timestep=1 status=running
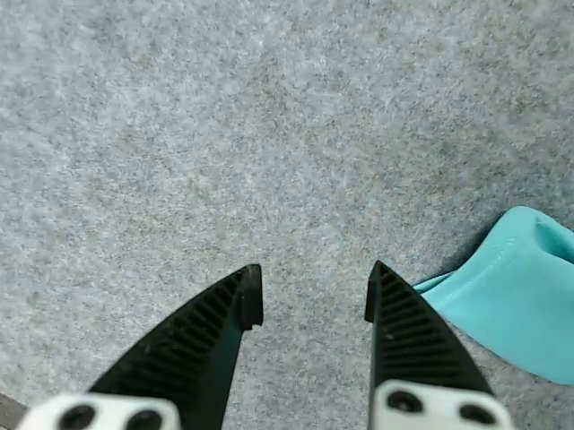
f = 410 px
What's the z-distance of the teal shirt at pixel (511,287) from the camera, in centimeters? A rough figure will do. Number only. 22
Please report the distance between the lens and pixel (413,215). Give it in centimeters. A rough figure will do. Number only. 22
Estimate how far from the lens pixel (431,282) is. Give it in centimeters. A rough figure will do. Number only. 23
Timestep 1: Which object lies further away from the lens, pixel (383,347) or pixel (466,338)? pixel (466,338)
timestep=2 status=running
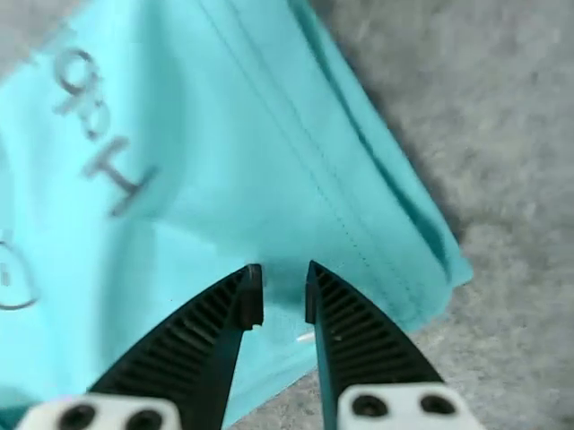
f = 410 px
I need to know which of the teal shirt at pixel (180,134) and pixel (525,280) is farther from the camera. pixel (525,280)
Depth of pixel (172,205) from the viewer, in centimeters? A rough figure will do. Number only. 15
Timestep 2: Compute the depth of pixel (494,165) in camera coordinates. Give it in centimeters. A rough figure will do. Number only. 15
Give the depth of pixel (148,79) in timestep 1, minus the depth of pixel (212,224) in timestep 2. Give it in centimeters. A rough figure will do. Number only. 6
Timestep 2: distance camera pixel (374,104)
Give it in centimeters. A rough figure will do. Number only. 14
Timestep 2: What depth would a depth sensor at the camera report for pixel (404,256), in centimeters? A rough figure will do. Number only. 14
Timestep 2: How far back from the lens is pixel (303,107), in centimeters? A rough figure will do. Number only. 13
